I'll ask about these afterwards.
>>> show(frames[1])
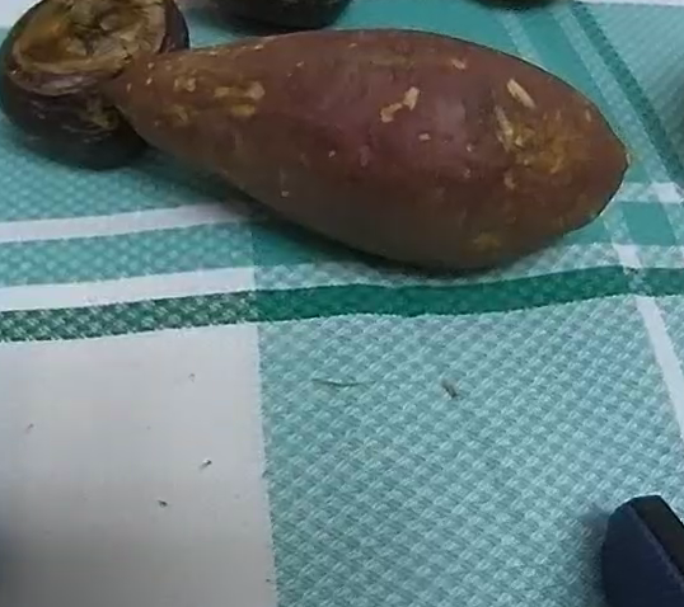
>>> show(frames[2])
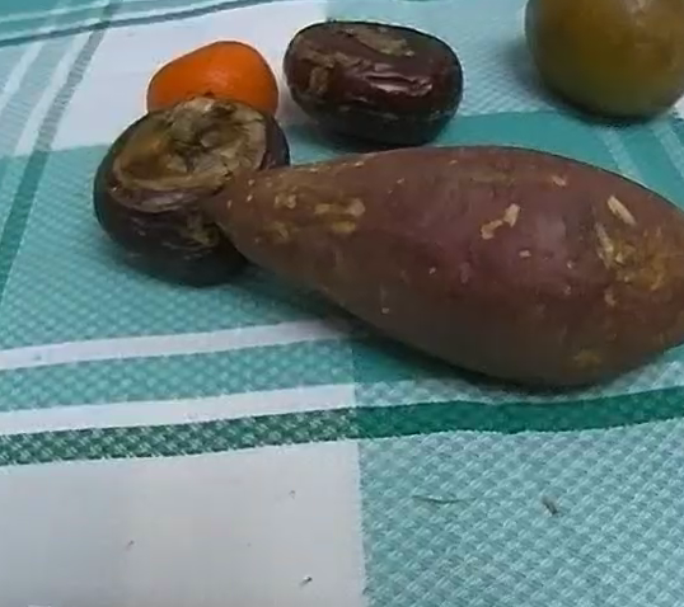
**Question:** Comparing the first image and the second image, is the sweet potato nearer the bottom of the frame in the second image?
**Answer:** yes

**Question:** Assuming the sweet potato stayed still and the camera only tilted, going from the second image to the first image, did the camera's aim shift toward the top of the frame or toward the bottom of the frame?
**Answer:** toward the bottom of the frame

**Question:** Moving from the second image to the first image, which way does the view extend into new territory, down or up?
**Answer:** down

